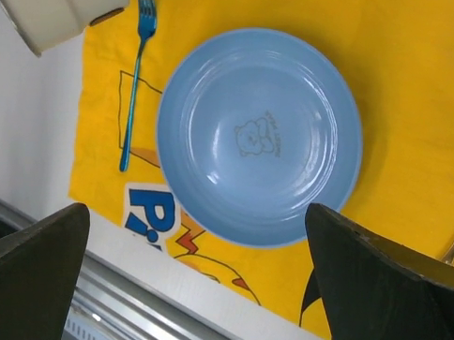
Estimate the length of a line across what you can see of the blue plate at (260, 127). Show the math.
Physical span ≈ 19.6 cm
Edge pixels: (180, 203), (336, 69)
Span in the image = √((336 − 180)² + (203 − 69)²) = 206 px
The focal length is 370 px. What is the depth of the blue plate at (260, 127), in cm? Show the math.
Distance from the camera = focal length × physical span / span in the image = 370 × 19.6 / 206 = 35.2 cm
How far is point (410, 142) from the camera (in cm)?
28.8
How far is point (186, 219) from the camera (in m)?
0.414
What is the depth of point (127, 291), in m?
0.488
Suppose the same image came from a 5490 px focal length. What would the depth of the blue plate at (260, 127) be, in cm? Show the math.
Distance from the camera = focal length × physical span / span in the image = 5490 × 19.6 / 206 = 522.3 cm
